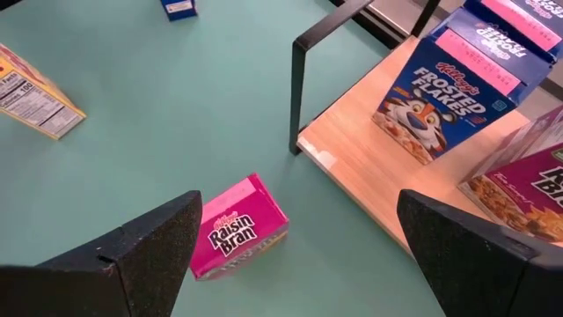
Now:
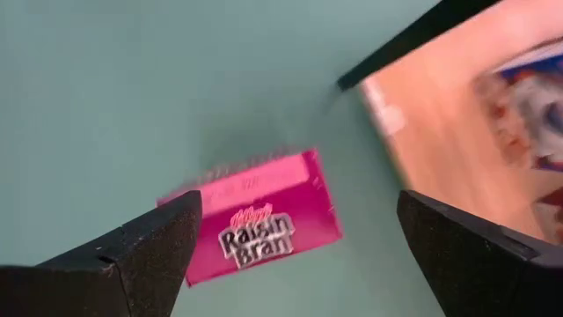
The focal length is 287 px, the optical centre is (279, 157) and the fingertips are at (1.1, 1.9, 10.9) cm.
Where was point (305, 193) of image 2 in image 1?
[255, 199]
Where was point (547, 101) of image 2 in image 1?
[405, 111]
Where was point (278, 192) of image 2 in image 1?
[239, 202]
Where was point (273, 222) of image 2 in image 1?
[239, 220]
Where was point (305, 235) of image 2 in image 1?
[262, 225]
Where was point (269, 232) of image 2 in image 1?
[239, 227]
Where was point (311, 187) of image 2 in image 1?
[259, 195]
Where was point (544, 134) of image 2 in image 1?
[417, 131]
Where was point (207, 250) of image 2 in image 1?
[201, 248]
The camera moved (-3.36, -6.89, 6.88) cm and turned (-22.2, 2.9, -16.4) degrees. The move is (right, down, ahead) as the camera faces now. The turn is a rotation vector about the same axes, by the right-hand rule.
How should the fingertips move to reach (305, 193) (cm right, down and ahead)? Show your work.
In image 1: (255, 199)
Lens distortion: small
With the camera's turn undone = (255, 199) rotated by (22.2, -2.9, 16.4) degrees = (245, 76)
Parallax in y = 76 − 193 = -117 px
Pixels from centre = 76 − 157 = -81 px
Depth = (focal length × move down − pixels from centre × move ahead) / parallax = (287 × (-6.89) − (-81) × 6.88) / (-117) = (-1977.43 − (-557.28)) / (-117) = -1420.15 / (-117) = 12.1 cm
Right of the camera = (x − centre x) × depth / focal length = (305 − 279) × 12.1 / 287 = 1.1 cm
Down from the camera = (y − centre y) × depth / focal length = (193 − 157) × 12.1 / 287 = 1.5 cm
From the fingertips = (right, down, depth) − fingertips = (1.1, 1.5, 12.1) − (1.1, 1.9, 10.9) = (0.0, -0.4, 1.2) cm
Between the fingers? maybe
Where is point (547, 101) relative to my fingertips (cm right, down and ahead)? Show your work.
In image 1: (405, 111)
Lens distortion: small
With the camera's turn undone = (405, 111) rotated by (22.2, -2.9, 16.4) degrees = (428, 30)
Parallax in x = 428 − 547 = -119 px
Pixels from centre = 428 − 279 = 149 px
Depth = (focal length × move right − pixels from centre × move ahead) / parallax = (287 × (-3.36) − 149 × 6.88) / (-119) = (-964.32 − 1025.12) / (-119) = -1989.44 / (-119) = 16.7 cm
Right of the camera ≈ 15.8 cm
Down from the camera ≈ -3.3 cm
From the fingertips = (right, down, depth) − fingertips = (15.8, -3.3, 16.7) − (1.1, 1.9, 10.9) = (14.7, -5.2, 5.8) cm
Between the fingers? no
